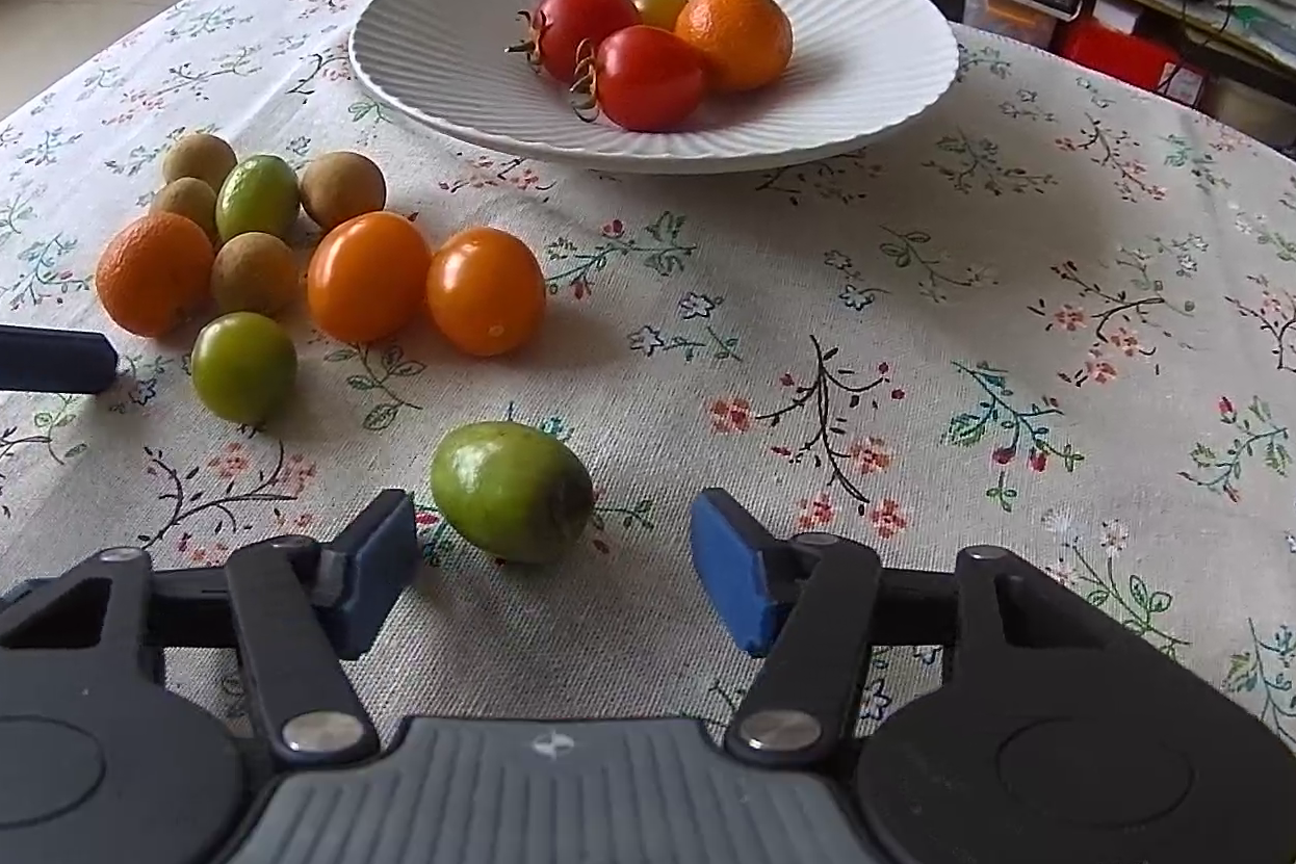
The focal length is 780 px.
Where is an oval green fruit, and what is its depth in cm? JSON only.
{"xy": [512, 491], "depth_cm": 13.9}
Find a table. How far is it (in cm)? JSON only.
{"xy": [1077, 285], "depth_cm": 20.3}
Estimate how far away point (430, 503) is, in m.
0.164
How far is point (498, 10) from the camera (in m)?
0.288
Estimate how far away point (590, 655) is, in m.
0.141
